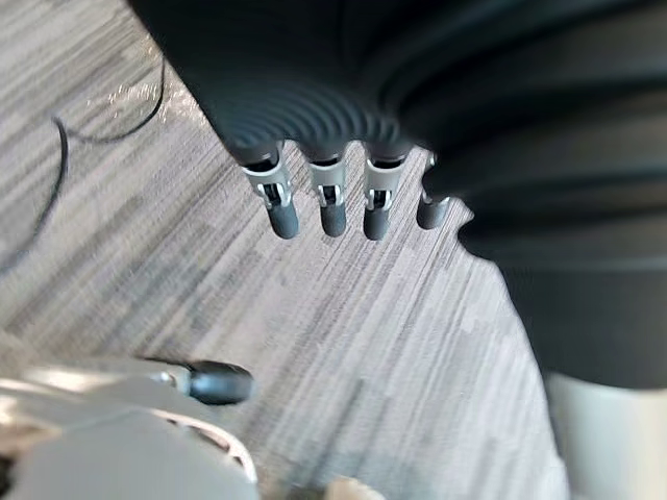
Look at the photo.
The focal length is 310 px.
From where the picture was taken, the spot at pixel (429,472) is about 60.9 cm away.
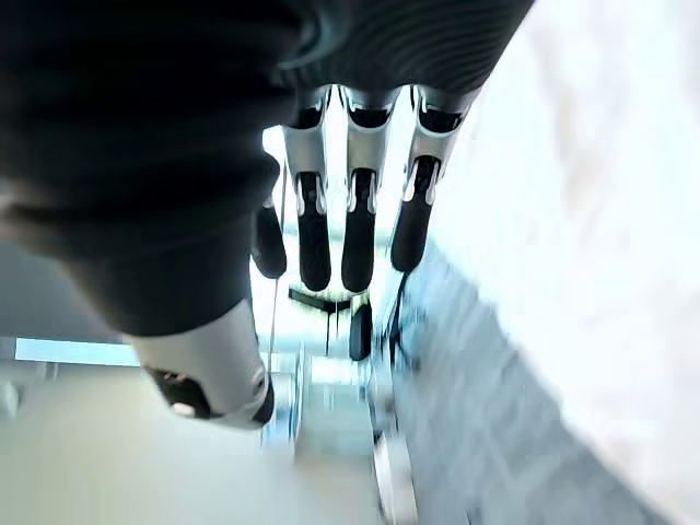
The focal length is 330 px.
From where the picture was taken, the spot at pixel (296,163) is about 12.9 cm away.
